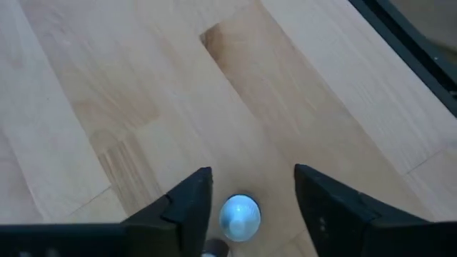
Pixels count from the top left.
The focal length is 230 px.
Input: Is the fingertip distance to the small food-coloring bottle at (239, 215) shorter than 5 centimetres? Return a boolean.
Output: True
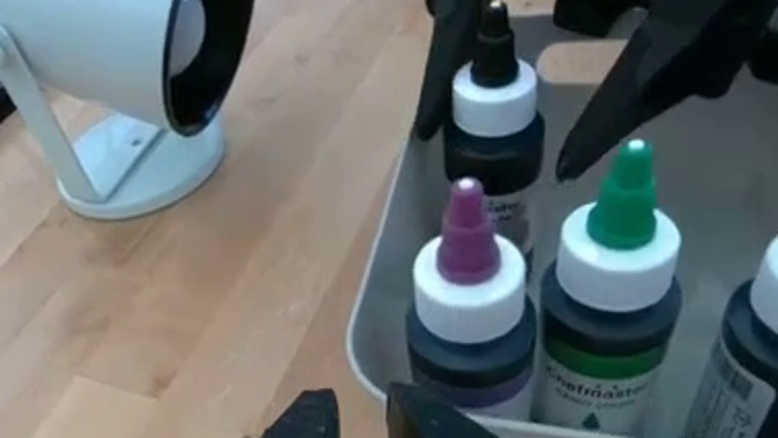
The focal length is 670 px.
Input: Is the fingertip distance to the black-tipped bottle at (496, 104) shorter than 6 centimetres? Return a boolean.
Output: False
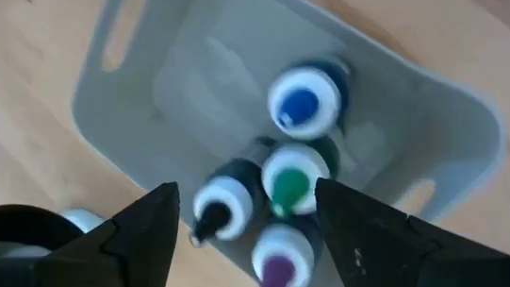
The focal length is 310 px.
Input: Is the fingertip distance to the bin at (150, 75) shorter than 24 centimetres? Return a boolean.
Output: True
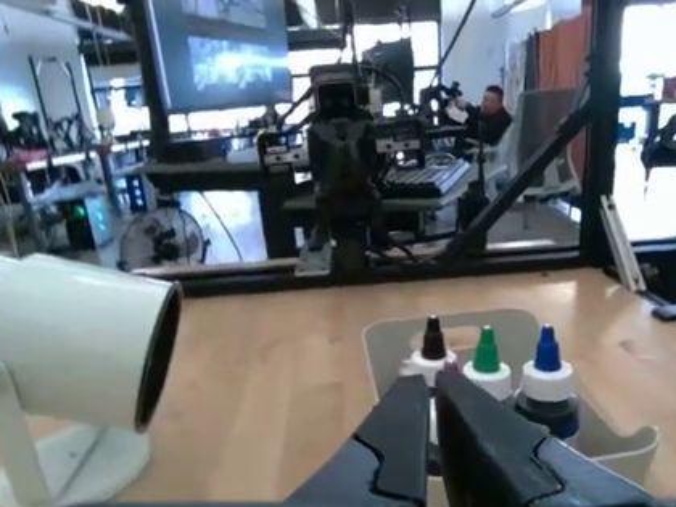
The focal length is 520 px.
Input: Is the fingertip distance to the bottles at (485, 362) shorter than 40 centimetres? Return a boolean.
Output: True
